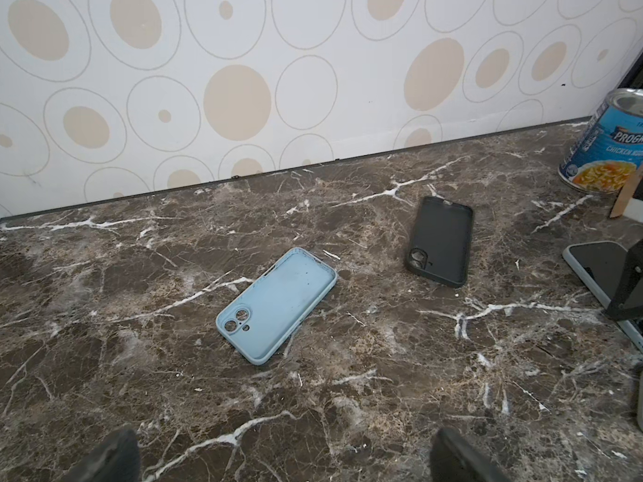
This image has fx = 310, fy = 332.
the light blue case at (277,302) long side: 149 mm
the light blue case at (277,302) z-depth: 373 mm
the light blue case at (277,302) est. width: 75 mm
